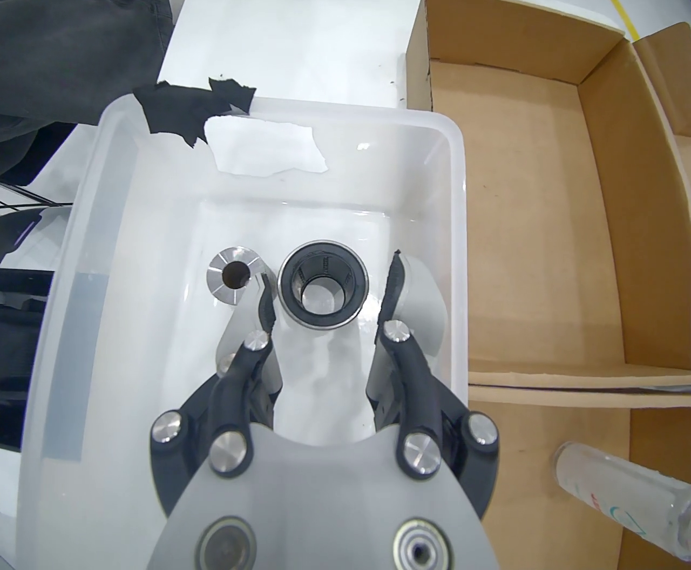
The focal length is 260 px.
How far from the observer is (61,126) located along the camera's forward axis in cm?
37.9

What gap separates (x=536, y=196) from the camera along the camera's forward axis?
0.778ft

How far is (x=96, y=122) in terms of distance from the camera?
30.5cm

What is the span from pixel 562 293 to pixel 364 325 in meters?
0.18

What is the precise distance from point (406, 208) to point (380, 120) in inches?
3.09

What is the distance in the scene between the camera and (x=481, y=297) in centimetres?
21.7

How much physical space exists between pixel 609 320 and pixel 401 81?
30.8 centimetres

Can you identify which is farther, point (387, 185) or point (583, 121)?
point (583, 121)

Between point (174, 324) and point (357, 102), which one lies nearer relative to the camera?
point (174, 324)

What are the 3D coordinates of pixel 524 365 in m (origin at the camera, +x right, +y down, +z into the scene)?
(0.155, 0.075, 0.205)

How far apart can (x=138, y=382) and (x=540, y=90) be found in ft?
1.56

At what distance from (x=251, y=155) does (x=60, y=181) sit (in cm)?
115.8

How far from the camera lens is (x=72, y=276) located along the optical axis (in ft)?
0.38

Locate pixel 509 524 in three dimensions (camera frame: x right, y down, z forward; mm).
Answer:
(134, 196, 181)

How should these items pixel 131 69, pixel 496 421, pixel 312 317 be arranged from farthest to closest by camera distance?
pixel 131 69 → pixel 496 421 → pixel 312 317

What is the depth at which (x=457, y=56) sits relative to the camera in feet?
0.85

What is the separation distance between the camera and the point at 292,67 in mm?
263

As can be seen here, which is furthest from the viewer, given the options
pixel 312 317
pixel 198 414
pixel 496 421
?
pixel 496 421

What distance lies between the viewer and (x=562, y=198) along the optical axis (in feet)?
0.78

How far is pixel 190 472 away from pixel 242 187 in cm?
19.8

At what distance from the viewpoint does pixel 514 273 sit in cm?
22.2

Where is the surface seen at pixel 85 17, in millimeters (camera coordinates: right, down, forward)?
(-293, -299, 254)

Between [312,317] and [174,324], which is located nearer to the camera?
[312,317]
